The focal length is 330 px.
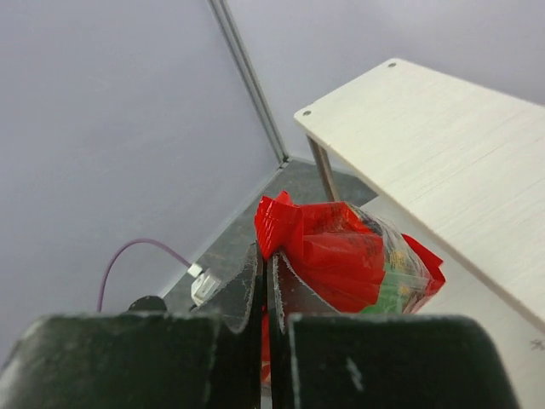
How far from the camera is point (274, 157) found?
1072mm

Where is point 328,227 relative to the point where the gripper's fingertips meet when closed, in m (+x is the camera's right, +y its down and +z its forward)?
(0.031, -0.010, 0.019)

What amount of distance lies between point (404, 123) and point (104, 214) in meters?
0.64

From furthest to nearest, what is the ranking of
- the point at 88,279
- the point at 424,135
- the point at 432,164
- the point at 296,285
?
the point at 88,279
the point at 424,135
the point at 432,164
the point at 296,285

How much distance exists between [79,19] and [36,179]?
0.31 metres

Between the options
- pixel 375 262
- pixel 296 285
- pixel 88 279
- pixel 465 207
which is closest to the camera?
pixel 296 285

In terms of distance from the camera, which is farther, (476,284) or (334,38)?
(334,38)

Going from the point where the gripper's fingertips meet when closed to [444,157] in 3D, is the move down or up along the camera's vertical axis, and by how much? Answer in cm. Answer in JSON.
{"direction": "up", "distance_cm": 7.2}

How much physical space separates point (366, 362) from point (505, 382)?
13 mm

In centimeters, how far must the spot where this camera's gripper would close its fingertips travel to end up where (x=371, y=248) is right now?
5.5

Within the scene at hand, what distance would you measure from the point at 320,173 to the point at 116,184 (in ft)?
1.50

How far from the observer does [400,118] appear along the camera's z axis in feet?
1.40

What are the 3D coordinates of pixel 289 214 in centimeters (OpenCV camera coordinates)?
(0.8, 0.4, 13.6)

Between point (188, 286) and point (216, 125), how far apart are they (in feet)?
1.38

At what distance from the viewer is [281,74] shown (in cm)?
82.8

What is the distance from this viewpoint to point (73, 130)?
0.65m

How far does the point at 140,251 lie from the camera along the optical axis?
0.83 metres

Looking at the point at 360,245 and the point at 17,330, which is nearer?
the point at 360,245

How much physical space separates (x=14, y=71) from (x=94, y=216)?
1.004 ft

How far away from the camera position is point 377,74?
0.52 m

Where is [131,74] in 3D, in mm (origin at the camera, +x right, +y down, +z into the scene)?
(-293, -274, 694)

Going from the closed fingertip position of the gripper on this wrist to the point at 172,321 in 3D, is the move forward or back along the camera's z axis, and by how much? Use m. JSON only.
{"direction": "back", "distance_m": 0.115}

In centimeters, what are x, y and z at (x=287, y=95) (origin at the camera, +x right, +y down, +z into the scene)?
(4.3, -28.8, 86.8)

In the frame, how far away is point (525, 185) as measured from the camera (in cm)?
30.1

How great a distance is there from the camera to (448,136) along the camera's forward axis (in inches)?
14.75

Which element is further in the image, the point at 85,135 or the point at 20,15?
the point at 85,135

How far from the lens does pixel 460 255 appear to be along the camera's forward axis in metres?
0.28
